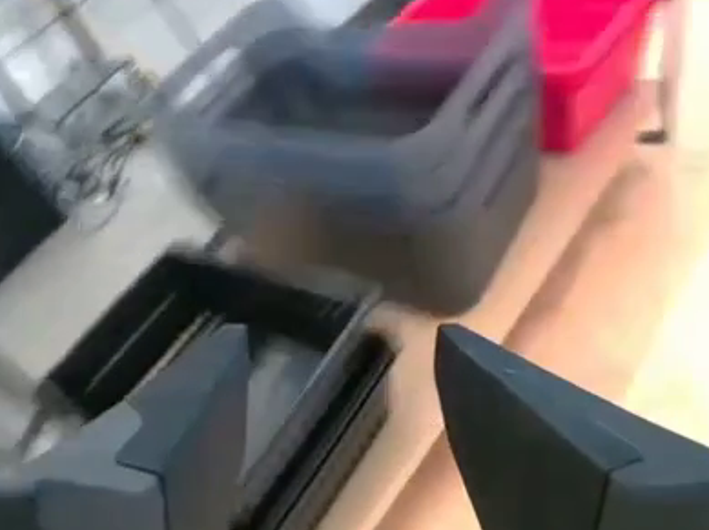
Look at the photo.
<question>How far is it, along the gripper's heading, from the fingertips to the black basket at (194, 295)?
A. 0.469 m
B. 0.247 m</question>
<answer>B</answer>
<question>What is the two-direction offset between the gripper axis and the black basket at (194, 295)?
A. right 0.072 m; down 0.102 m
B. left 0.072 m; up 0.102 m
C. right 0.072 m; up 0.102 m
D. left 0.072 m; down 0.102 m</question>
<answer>D</answer>
